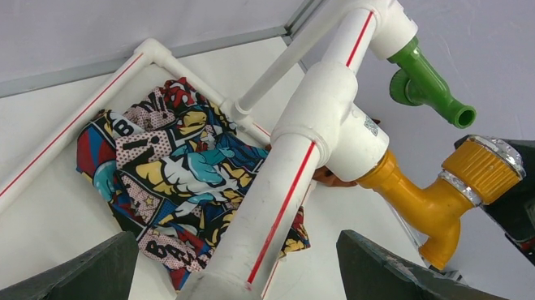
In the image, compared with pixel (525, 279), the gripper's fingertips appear higher.
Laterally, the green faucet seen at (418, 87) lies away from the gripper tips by 16.4 cm to the right.
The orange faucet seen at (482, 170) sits 16.6 cm from the gripper's fingertips.
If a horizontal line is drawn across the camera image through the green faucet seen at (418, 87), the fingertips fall below it.
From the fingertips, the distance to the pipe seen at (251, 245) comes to 1.2 cm.
